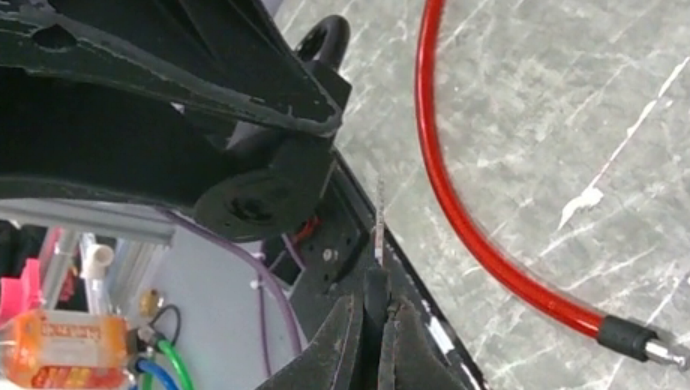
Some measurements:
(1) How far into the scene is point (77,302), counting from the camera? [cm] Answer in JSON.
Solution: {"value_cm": 126.3}
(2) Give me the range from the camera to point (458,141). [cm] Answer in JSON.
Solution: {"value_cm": 46.7}
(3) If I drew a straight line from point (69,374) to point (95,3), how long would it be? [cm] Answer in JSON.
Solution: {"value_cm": 81.0}
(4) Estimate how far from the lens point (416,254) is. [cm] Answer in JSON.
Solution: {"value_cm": 47.9}
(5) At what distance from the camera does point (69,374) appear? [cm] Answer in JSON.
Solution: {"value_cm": 87.7}
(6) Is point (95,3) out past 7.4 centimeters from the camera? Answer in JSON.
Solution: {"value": true}
